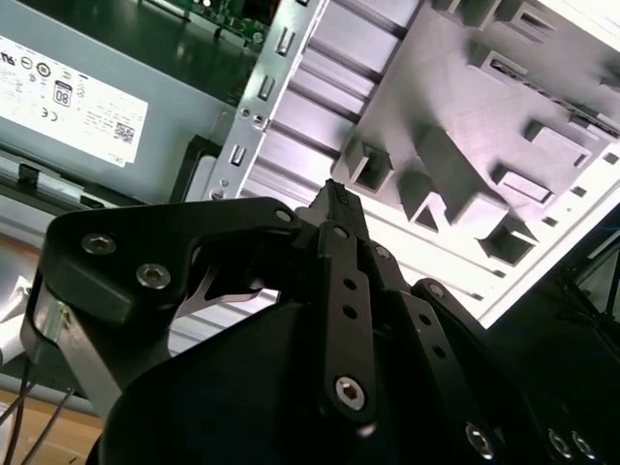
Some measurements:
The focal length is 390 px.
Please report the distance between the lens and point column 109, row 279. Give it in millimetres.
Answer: 71 mm.
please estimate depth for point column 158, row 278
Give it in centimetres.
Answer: 7.6 cm.
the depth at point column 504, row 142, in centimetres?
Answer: 35.3 cm.
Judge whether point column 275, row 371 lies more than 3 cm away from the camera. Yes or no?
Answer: Yes.
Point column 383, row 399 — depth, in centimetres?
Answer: 7.5 cm.
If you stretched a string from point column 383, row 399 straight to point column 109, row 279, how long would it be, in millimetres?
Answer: 57 mm.
